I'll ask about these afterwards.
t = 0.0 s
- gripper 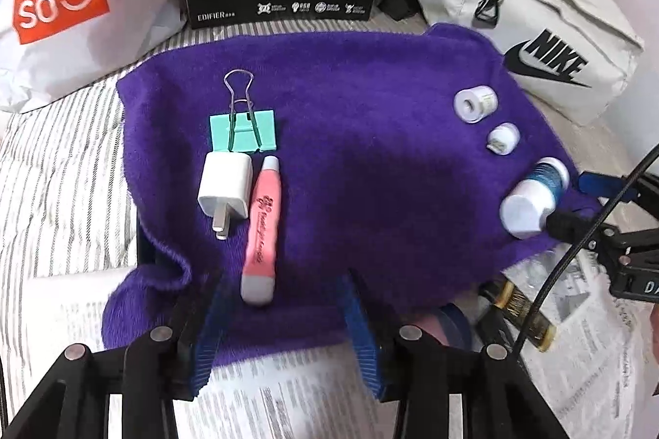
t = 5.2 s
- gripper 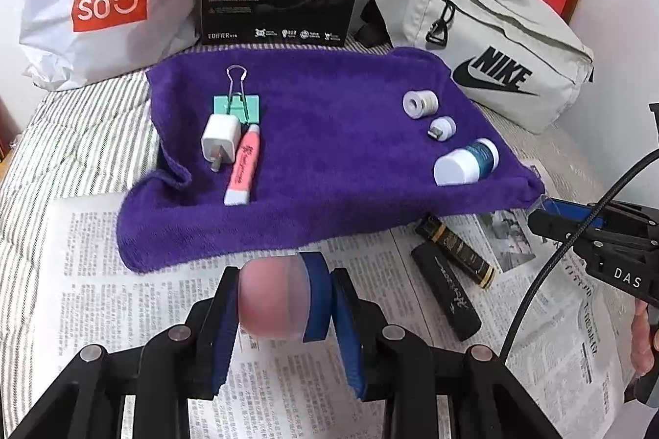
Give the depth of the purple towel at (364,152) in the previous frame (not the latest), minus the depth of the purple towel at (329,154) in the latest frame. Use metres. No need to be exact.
-0.06 m

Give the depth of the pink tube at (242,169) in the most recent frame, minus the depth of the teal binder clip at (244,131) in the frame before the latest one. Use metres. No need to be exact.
0.03 m

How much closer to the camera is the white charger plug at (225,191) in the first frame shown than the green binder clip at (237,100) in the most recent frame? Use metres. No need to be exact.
0.11 m

